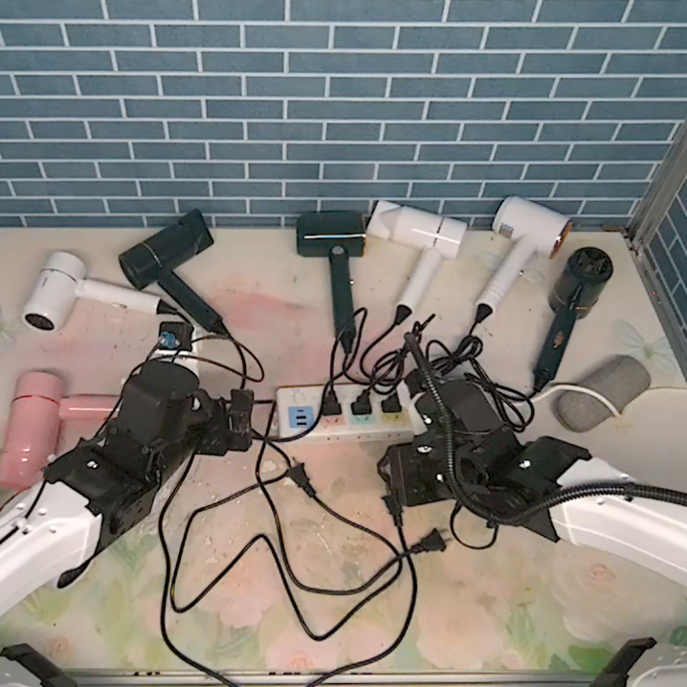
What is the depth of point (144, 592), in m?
0.851
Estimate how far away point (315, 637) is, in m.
0.807
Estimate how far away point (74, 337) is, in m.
1.096
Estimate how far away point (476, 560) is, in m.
0.881
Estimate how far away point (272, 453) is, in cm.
96.8
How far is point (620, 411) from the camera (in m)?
0.993
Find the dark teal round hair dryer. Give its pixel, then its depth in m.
(576, 293), 1.073 m
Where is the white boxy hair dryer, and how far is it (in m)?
(417, 279), 1.129 m
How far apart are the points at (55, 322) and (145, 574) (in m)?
0.403
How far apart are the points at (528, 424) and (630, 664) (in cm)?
34.8
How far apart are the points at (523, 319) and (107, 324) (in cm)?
65.9
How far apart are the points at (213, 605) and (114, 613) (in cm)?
11.8
